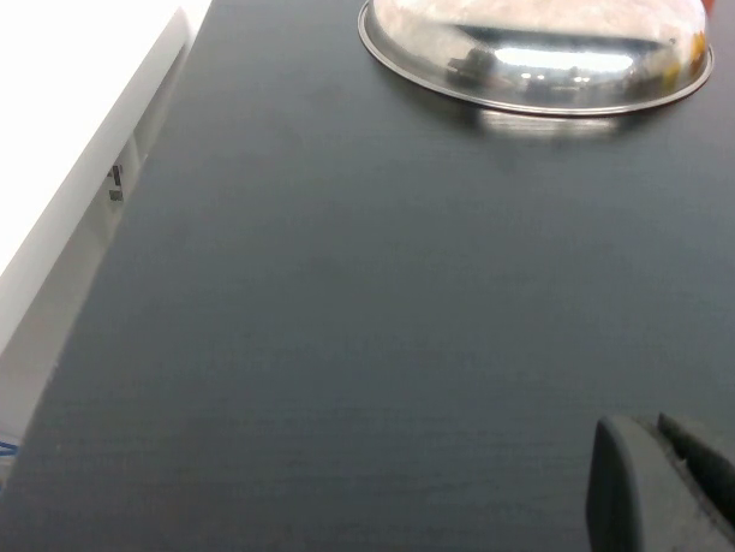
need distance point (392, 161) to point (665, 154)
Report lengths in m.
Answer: 0.141 m.
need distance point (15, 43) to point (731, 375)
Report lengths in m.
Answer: 0.536 m.
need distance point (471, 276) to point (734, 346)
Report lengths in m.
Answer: 0.102 m.
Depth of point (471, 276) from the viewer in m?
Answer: 0.302 m.
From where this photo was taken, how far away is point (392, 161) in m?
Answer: 0.367 m.
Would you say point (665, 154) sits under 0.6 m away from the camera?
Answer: Yes.
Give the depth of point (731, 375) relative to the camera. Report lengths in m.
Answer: 0.263 m.
